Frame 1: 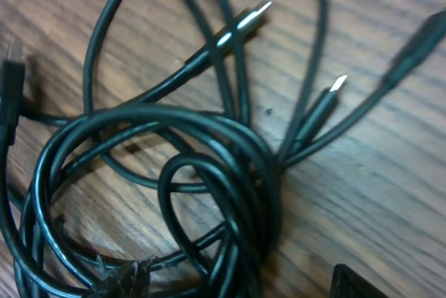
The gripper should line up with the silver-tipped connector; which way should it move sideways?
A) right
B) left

A)

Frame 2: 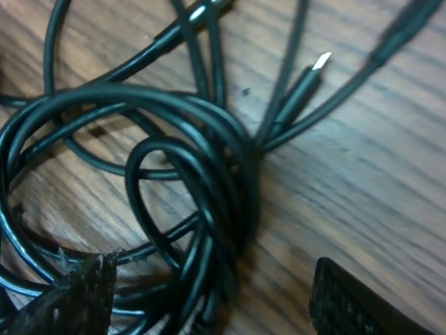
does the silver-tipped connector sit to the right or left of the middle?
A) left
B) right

B)

